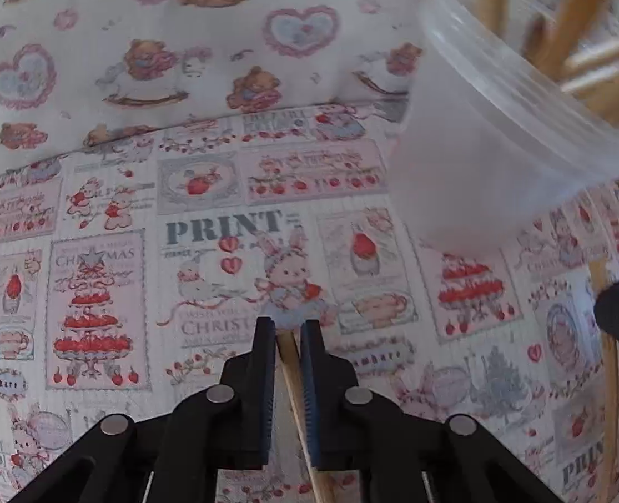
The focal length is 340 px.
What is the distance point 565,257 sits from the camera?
6.63 inches

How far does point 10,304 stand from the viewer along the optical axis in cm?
12.1

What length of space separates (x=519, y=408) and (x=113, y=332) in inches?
7.55

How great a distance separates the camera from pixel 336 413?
0.08 m

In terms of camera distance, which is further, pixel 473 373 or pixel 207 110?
pixel 207 110

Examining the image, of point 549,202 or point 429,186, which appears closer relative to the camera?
point 549,202

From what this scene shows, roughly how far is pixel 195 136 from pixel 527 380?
215mm

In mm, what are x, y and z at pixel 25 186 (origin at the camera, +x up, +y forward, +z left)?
(37, 146, 165)

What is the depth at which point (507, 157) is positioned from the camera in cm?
9.0

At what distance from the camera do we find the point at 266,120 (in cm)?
17.8

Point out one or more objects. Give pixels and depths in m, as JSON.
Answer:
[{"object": "cup", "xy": [496, 159], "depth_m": 0.094}]

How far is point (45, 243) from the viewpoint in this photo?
0.14m

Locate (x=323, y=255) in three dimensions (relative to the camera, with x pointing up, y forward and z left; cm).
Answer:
(-0.2, 15.1, -0.6)

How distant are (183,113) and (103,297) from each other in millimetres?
103

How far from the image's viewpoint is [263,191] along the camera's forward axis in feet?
0.53

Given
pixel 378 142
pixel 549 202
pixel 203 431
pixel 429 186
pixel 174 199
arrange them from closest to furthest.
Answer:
1. pixel 203 431
2. pixel 549 202
3. pixel 429 186
4. pixel 174 199
5. pixel 378 142

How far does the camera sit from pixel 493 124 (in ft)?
0.27

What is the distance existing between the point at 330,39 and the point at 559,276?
183 millimetres
